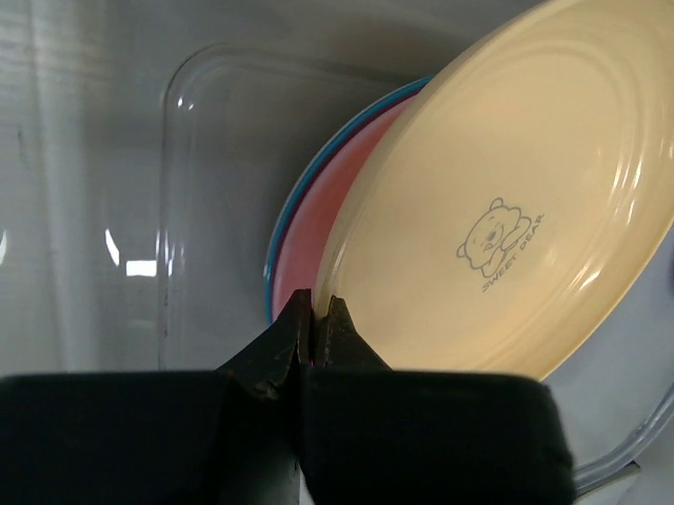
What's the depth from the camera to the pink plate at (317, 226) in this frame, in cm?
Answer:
about 16.5 centimeters
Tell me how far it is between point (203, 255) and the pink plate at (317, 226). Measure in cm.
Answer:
about 6.7 centimeters
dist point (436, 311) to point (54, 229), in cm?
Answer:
about 16.6 centimeters
